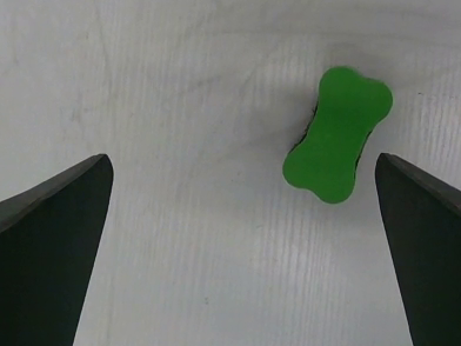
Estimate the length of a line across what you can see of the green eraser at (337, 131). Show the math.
Real size ≈ 6.9 cm
Edge pixels: (310, 191), (363, 77)
Apparent size = √((363 − 310)² + (191 − 77)²) = 126 px
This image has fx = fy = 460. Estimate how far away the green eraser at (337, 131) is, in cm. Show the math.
Depth = focal length × real size / apparent size = 460 × 6.9 / 126 = 25.2 cm
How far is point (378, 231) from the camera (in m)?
0.267
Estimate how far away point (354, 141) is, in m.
0.249
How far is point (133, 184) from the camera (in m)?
0.300
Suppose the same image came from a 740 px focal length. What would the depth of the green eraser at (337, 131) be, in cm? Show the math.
Depth = focal length × real size / apparent size = 740 × 6.9 / 126 = 40.5 cm
